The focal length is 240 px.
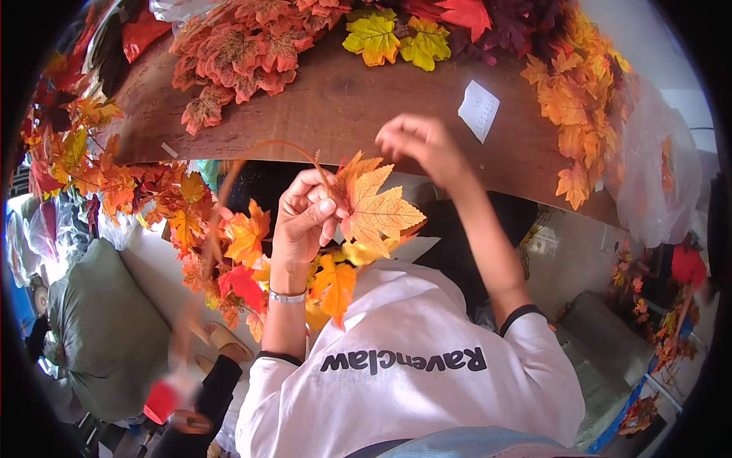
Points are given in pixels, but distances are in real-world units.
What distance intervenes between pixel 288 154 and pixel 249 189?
0.257 ft

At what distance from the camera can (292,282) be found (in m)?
0.29

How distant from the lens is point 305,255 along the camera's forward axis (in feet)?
0.90

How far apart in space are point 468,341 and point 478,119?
1.106ft

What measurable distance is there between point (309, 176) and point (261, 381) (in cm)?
27.2

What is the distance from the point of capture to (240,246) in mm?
289

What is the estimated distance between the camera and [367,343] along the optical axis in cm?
24.2

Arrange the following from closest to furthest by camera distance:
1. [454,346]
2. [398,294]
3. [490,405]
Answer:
1. [490,405]
2. [454,346]
3. [398,294]

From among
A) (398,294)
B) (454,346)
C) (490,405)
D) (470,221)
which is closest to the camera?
(490,405)

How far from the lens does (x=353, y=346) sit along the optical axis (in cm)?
24.1

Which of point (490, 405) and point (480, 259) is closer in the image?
point (490, 405)

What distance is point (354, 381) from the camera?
204 mm

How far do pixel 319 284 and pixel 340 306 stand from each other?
4.6 cm

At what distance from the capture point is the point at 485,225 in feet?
0.95

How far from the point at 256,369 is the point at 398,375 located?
0.23m

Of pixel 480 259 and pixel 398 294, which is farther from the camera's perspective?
pixel 398 294

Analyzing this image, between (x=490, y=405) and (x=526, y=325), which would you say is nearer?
(x=490, y=405)

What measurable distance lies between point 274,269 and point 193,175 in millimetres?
405

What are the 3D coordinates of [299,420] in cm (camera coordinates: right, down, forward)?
(-6.4, 17.8, 16.0)

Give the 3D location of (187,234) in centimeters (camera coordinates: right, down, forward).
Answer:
(-42.4, 1.0, 43.5)

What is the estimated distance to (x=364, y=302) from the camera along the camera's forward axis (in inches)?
14.57

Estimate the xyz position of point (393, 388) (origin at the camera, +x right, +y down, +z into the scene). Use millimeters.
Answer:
(25, 156, 194)

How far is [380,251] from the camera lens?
228 mm
